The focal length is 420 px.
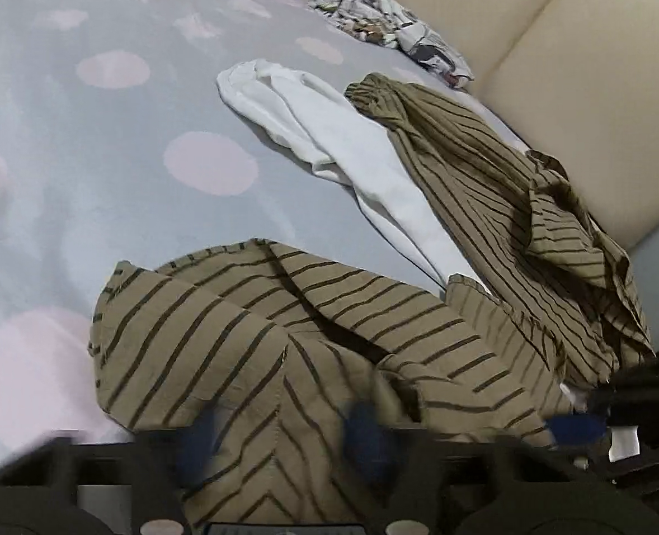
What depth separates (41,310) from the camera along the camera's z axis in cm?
15.9

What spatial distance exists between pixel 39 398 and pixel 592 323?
0.403 m

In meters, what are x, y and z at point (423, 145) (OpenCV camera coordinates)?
(0.081, -0.106, 0.347)

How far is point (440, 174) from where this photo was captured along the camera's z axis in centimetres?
33.4

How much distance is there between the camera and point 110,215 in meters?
0.211

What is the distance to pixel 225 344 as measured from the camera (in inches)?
5.70

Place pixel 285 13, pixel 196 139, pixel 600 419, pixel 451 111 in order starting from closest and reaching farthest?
pixel 600 419 < pixel 196 139 < pixel 451 111 < pixel 285 13

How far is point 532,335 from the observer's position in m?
0.290

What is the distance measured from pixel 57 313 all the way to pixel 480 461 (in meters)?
0.179

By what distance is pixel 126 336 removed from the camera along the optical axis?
142 mm

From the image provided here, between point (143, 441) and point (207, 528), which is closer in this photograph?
point (207, 528)

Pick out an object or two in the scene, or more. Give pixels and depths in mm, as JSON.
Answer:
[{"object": "small crumpled patterned cloth", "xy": [389, 20], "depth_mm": 748}, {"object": "cream padded headboard", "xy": [580, 48], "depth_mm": 650}]

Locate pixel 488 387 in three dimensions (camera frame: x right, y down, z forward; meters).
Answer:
(0.071, 0.051, 0.173)

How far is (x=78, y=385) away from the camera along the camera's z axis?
148 millimetres

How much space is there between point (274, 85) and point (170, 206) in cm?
16.9

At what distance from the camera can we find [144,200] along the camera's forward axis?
23.0cm

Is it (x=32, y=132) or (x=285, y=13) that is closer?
(x=32, y=132)

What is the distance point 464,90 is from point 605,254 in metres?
0.608
